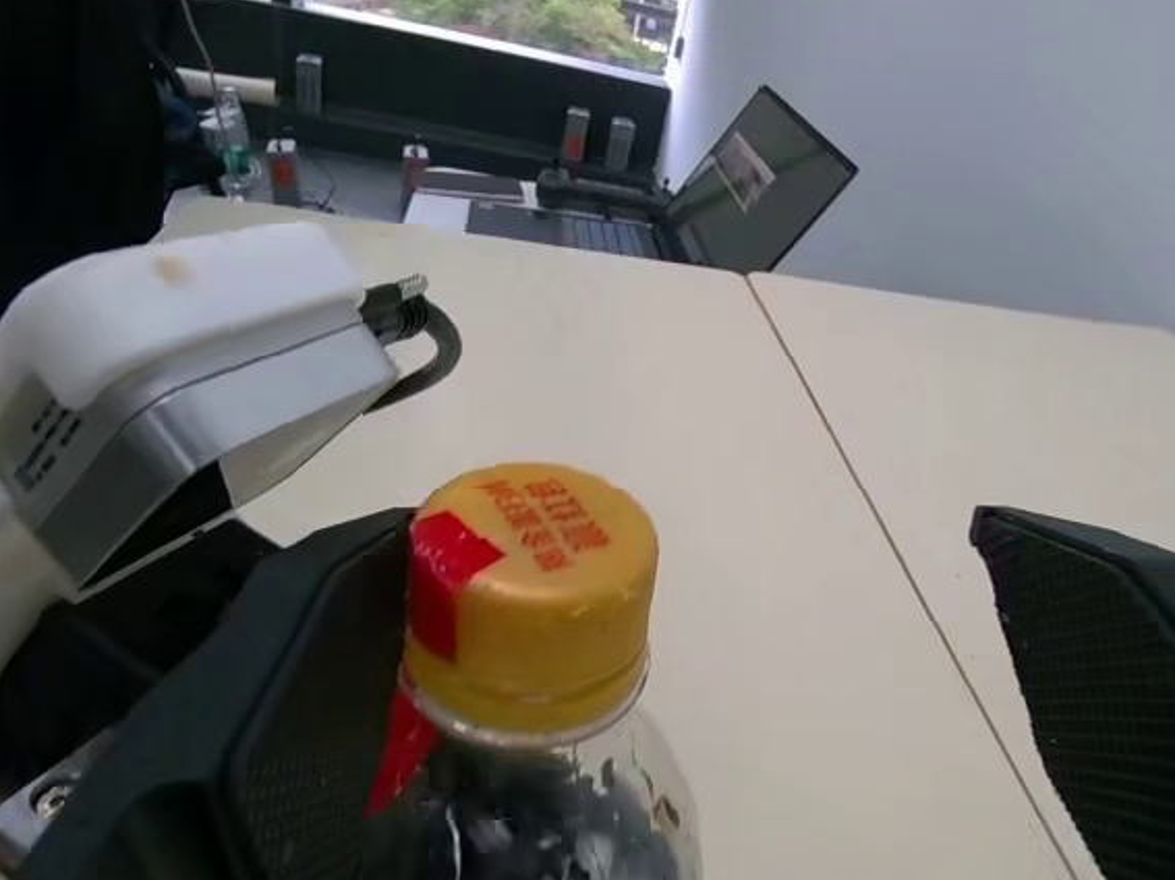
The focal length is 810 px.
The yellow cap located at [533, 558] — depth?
9.1 cm.

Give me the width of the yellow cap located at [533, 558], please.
2.7 cm.

